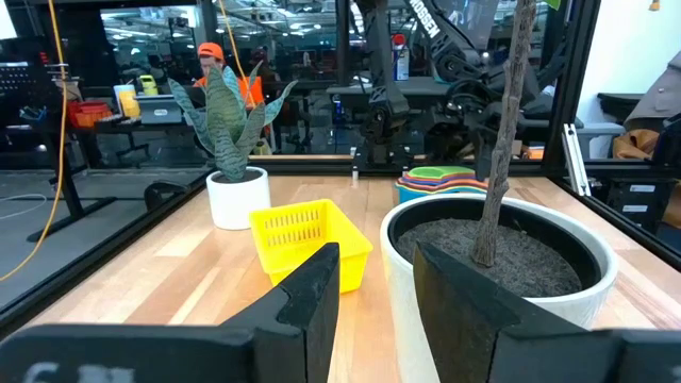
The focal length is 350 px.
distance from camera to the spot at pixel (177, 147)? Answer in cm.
365.8
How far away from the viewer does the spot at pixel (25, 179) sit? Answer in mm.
3606
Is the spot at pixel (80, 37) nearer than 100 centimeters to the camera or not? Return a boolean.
False
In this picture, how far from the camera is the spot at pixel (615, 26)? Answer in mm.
1688
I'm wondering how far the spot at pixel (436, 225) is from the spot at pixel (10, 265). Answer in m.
2.766
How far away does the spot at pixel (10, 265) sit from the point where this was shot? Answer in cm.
205.1
